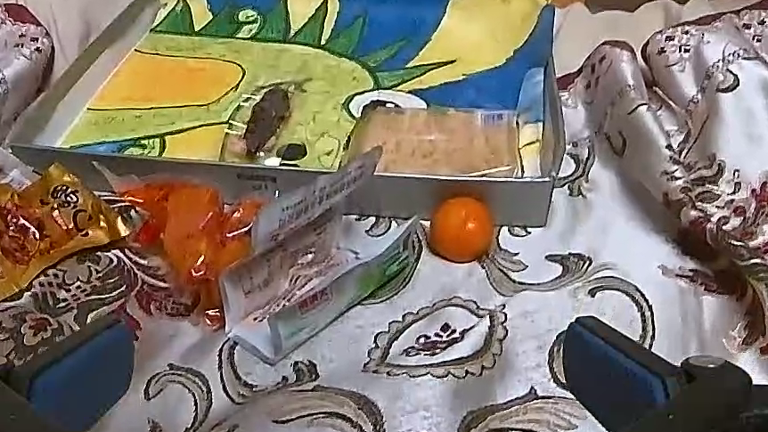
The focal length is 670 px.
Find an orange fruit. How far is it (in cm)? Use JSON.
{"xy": [461, 229], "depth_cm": 33.9}
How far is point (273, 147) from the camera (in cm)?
43.8
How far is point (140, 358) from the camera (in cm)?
27.9
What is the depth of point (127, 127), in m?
0.472
